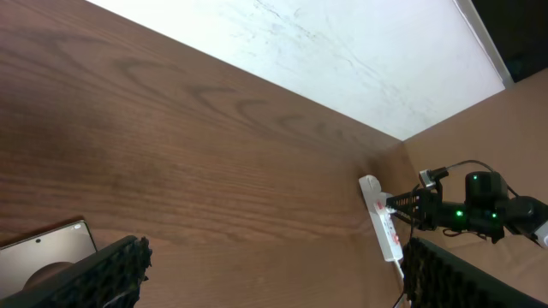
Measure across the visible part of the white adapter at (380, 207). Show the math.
True span ≈ 20.3 cm
Endpoints: (371, 175), (397, 259)
Apparent span = √((397 - 371)² + (259 - 175)²) = 88 px
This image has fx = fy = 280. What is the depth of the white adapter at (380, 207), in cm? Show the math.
Distance from the camera = focal length · true span / apparent span = 280 · 20.3 / 88 = 64.6 cm
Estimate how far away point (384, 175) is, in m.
0.845
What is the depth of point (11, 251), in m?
0.232
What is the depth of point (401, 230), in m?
0.770
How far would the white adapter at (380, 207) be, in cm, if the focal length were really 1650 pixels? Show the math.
Distance from the camera = focal length · true span / apparent span = 1650 · 20.3 / 88 = 380.6 cm
